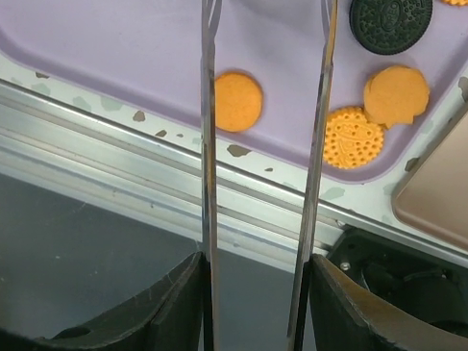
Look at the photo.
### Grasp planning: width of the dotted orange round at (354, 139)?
4.1cm

